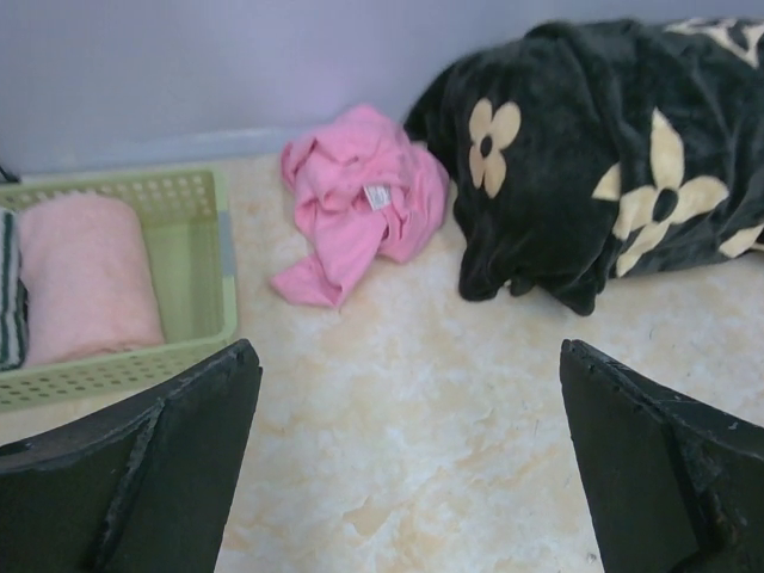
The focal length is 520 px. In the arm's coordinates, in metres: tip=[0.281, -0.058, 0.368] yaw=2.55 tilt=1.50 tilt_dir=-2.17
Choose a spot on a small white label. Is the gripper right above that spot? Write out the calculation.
Small white label: at (376, 191)
Going straight down, the gripper lands at: (374, 552)
Offset right in the image ≈ -0.013 m
Offset up in the image ≈ 0.347 m
Image right, in the arm's axes = (cos(yaw), sin(yaw)) = (cos(2.55), sin(2.55)) = (-0.830, 0.558)
Image up, in the arm's axes = (-sin(yaw), cos(yaw)) = (-0.558, -0.830)
Move = offset right × image right + offset up × image up = -0.013 × (-0.830, 0.558) + 0.347 × (-0.558, -0.830) = (-0.183, -0.295) m
New position = tip + move = (0.281, -0.058) + (-0.183, -0.295) = (0.098, -0.353) m
Distance to move = √((-0.183)² + (-0.295)²) = 0.347 m
Lined up (within 0.02 m)? 0.347 ≥ 0.02, so no
